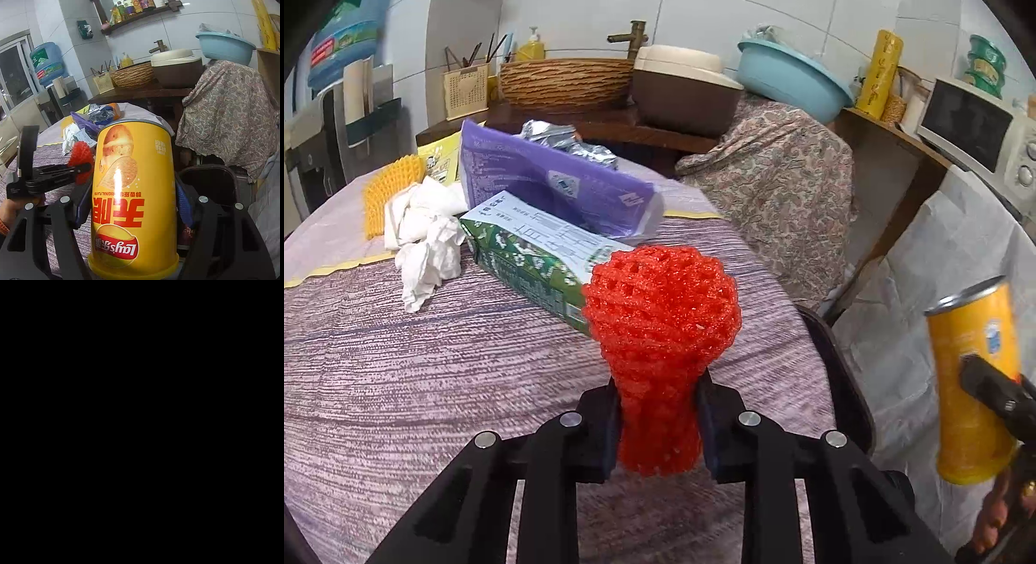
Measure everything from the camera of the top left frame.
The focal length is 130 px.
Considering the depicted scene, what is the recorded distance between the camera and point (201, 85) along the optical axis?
20.45 inches

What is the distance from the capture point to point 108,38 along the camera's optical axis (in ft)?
3.255

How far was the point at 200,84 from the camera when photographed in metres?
0.522

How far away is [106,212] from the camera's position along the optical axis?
6.7cm

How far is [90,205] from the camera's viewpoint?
81 millimetres

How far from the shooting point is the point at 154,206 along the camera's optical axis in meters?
0.069

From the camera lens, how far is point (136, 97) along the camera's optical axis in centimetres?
74.1

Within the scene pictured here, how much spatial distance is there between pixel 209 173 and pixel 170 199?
397 mm

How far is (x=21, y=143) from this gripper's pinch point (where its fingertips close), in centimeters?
16.4

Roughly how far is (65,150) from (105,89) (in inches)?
30.68

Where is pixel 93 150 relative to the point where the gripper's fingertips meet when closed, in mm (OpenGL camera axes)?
(-103, 12, -164)

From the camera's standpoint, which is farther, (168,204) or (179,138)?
(179,138)

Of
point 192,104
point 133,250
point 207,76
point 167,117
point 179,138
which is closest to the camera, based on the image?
point 133,250

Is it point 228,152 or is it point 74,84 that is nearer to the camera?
point 228,152

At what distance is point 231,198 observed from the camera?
0.311m

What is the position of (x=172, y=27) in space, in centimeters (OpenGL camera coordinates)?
(25.8, 85.0, -71.9)

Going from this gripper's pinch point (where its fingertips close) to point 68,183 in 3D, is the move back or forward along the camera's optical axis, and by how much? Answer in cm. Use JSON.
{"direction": "forward", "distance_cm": 4.7}

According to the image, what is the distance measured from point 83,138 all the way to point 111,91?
2.460ft

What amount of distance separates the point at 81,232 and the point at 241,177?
3.293 feet

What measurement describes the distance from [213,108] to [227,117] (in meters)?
0.092

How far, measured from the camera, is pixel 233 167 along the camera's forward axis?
0.713m

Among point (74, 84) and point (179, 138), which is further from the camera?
point (74, 84)

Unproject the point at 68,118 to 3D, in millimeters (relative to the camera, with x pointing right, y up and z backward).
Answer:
(-298, 91, -491)

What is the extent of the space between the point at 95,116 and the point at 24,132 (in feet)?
0.799

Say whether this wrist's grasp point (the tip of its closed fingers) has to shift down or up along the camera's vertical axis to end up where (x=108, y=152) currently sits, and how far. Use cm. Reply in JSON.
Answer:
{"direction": "up", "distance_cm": 2.7}

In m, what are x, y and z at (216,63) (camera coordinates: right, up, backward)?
(0.376, 0.373, -0.489)

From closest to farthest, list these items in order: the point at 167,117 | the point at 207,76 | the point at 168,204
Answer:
the point at 168,204
the point at 207,76
the point at 167,117
